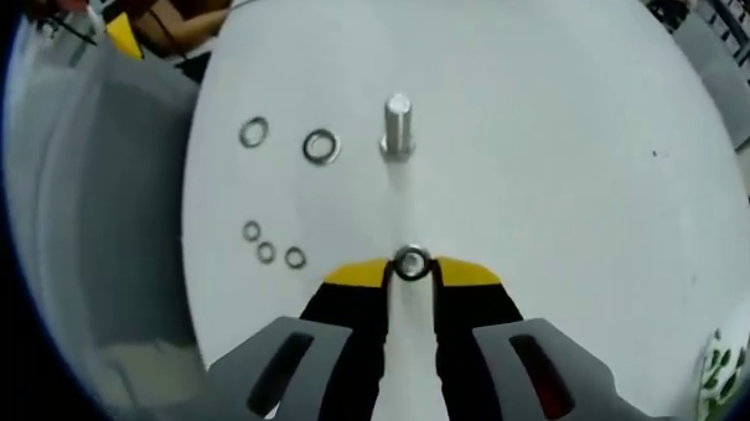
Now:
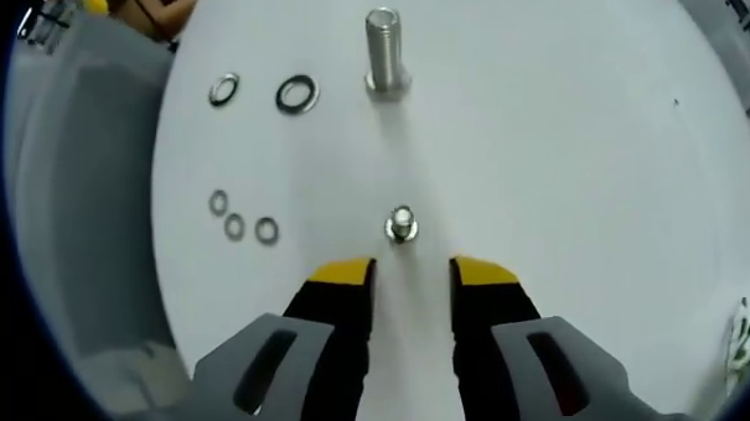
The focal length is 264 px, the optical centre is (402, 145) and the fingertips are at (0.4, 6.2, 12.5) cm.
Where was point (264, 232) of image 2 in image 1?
[293, 259]
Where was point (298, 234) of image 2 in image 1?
[322, 263]
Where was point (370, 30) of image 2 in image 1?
[387, 113]
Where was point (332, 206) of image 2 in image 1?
[350, 243]
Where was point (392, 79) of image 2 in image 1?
[402, 145]
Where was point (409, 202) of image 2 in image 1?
[415, 243]
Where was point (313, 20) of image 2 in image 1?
[332, 75]
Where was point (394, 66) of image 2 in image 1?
[405, 136]
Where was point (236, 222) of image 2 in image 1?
[267, 249]
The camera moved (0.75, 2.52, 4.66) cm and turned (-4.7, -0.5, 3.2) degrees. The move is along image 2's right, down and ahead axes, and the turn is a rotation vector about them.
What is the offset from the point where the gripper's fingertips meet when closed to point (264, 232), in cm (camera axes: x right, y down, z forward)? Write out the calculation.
Match in image 1: (293, 259)
Lens distortion: large, but it has little effect on this depth
With the camera's turn undone = (293, 259) rotated by (4.7, 0.5, -3.2) degrees = (305, 239)
Parallax in x = 305 − 264 = 41 px
Pixels from centre = 305 − 402 = -97 px
Depth = (focal length × move right − pixels from centre × move ahead) / parallax = (264 × 0.75 − (-97) × 4.66) / 41 = (198 − (-452.02)) / 41 = 650.02 / 41 = 15.9 cm
Right of the camera ≈ -9.6 cm
Down from the camera ≈ 6.1 cm
Offset = (right, down, depth) − fingertips = (-9.6, 6.1, 15.9) − (0.4, 6.2, 12.5) = (-10.0, -0.1, 3.4) cm
Would the fingertips close on that exact spot? no
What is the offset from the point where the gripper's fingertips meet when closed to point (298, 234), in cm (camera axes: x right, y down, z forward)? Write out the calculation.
Match in image 1: (322, 263)
Lens distortion: large, but it has little effect on this depth
With the camera's turn undone = (322, 263) rotated by (4.7, 0.5, -3.2) degrees = (333, 242)
Parallax in x = 333 − 298 = 35 px
Pixels from centre = 333 − 402 = -69 px
Depth = (focal length × move right − pixels from centre × move ahead) / parallax = (264 × 0.75 − (-69) × 4.66) / 35 = (198 − (-321.54)) / 35 = 519.54 / 35 = 14.8 cm
Right of the camera ≈ -6.5 cm
Down from the camera ≈ 5.6 cm
Offset = (right, down, depth) − fingertips = (-6.5, 5.6, 14.8) − (0.4, 6.2, 12.5) = (-6.9, -0.6, 2.3) cm
Would the fingertips close on that exact spot? no
